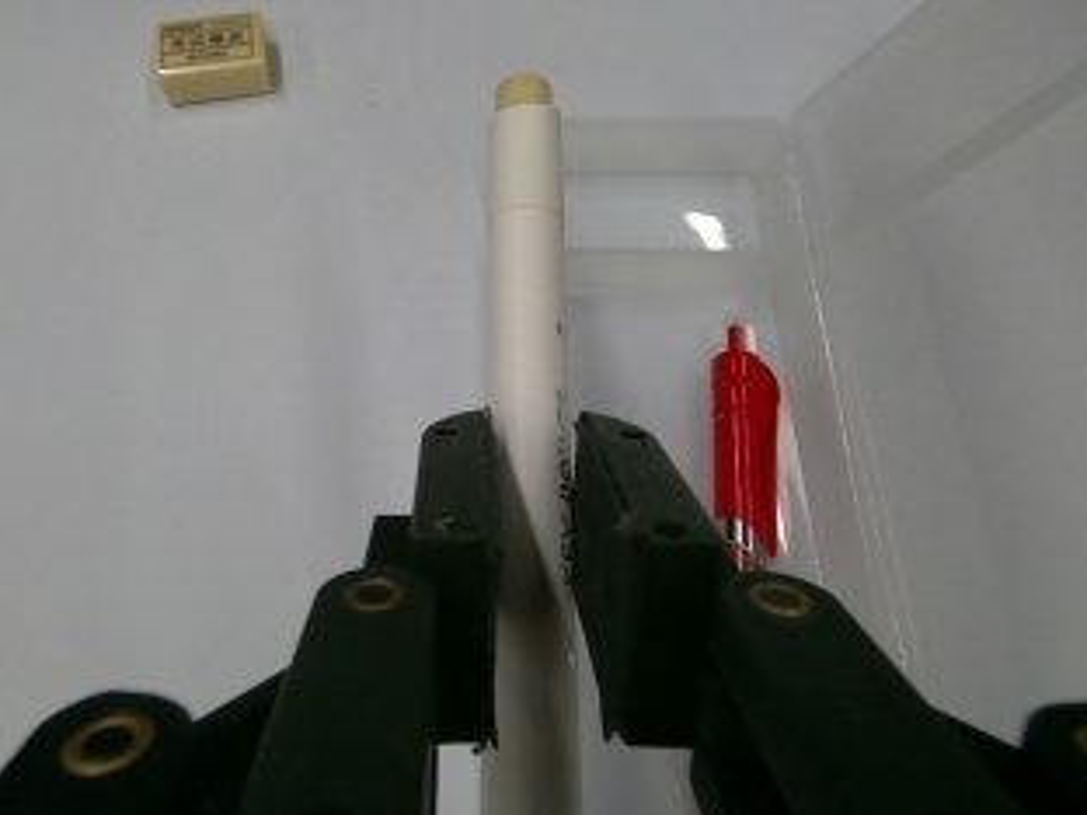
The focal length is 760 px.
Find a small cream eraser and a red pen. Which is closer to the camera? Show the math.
Small cream eraser: at (214, 47), depth ≈ 22.6 cm
Red pen: at (747, 388), depth ≈ 18.3 cm
Depths: 18.3 < 22.6
Closer to the camera: red pen
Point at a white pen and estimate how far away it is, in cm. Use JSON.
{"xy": [531, 767], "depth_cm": 8.4}
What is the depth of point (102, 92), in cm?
23.6
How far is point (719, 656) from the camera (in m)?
0.07
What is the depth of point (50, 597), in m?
0.18
